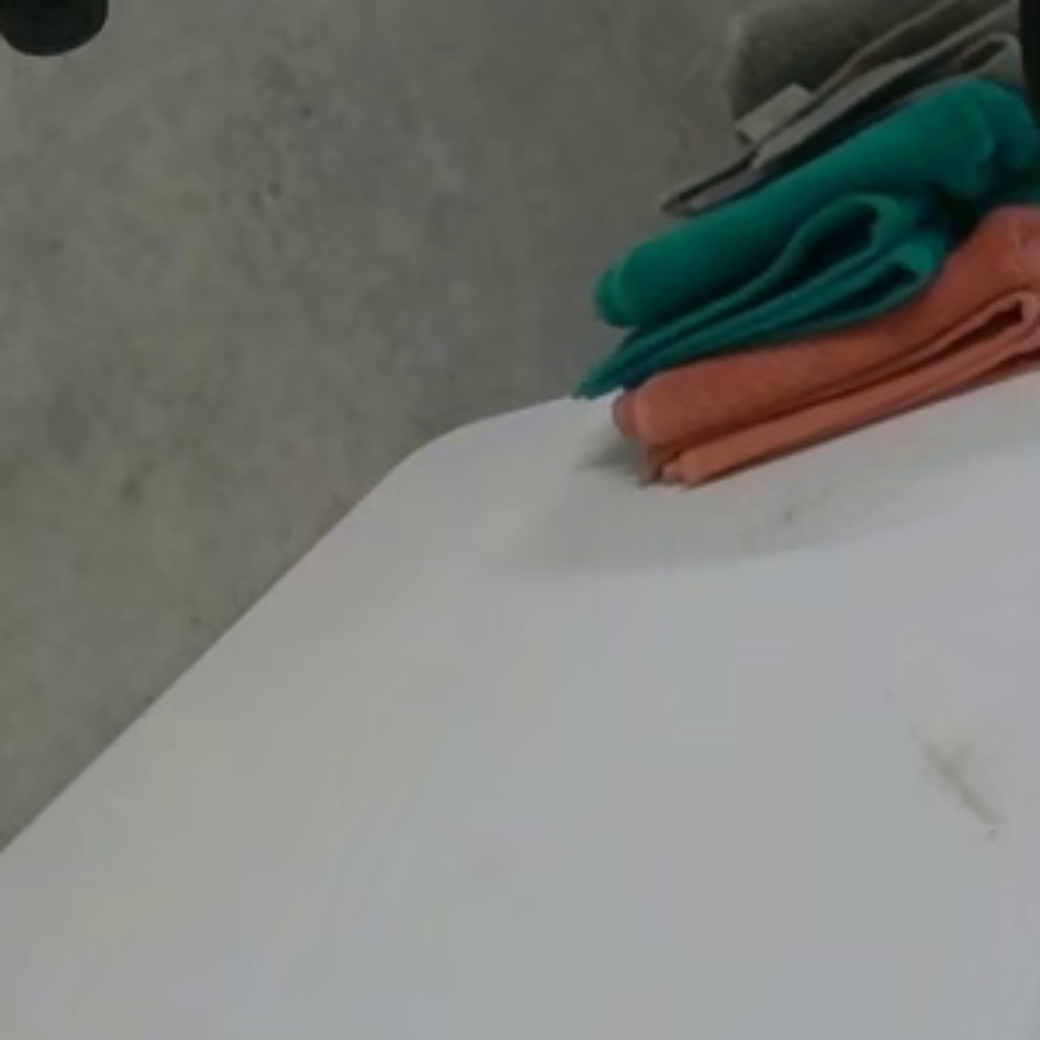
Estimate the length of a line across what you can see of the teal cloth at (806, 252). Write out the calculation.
Physical span ≈ 7.3 cm
Edges: (771, 184), (843, 324)
Span in pixels = √((843 - 771)² + (324 - 184)²) = 157 px
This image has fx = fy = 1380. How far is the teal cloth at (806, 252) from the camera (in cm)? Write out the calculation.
Depth = focal length × physical span / span in pixels = 1380 × 7.3 / 157 = 64.2 cm
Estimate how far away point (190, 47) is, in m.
0.918
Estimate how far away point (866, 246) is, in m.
0.607
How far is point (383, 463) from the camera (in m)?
0.978
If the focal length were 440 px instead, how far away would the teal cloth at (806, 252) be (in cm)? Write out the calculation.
Depth = focal length × physical span / span in pixels = 440 × 7.3 / 157 = 20.5 cm
